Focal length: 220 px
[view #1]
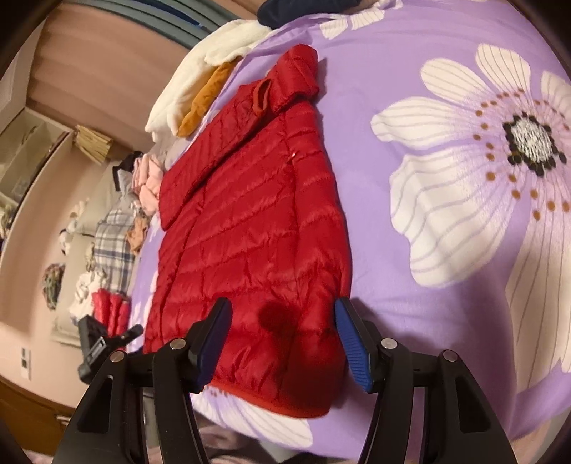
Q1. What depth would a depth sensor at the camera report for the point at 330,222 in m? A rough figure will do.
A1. 0.13m

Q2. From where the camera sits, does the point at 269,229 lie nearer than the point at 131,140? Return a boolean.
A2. true

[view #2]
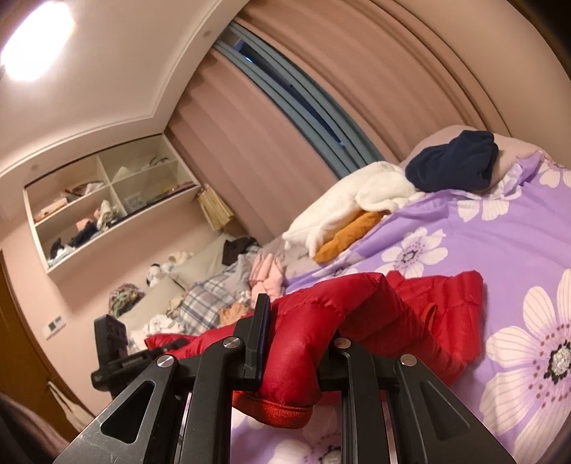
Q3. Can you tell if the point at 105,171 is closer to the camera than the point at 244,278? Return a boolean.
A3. false

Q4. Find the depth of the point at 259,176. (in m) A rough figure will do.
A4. 1.72m

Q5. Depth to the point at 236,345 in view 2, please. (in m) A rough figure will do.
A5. 0.08m

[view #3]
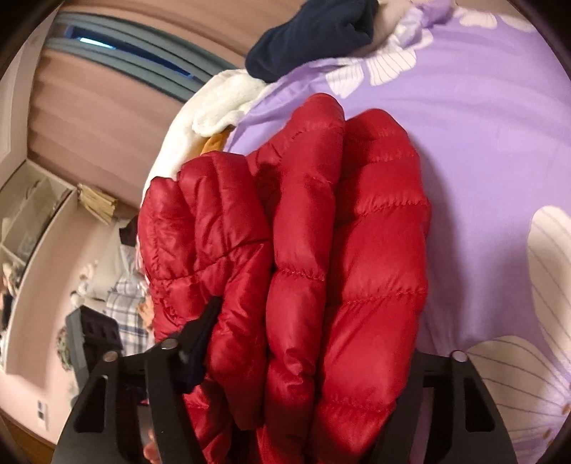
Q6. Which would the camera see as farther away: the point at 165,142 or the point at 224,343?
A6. the point at 165,142

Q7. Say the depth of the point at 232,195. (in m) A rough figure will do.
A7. 0.10m

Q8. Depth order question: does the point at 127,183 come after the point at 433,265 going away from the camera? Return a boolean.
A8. true

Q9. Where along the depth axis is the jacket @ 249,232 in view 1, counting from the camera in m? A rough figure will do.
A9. 0.18m

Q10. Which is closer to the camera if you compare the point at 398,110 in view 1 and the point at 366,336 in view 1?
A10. the point at 366,336 in view 1

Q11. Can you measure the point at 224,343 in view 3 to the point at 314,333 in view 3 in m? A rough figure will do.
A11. 0.04m

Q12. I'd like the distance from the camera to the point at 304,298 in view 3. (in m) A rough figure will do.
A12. 0.08m

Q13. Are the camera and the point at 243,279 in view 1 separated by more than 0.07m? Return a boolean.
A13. true

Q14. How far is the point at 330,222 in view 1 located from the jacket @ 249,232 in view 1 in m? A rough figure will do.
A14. 0.07m

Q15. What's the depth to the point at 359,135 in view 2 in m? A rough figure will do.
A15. 1.24m

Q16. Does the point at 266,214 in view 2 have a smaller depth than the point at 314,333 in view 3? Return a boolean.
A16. false

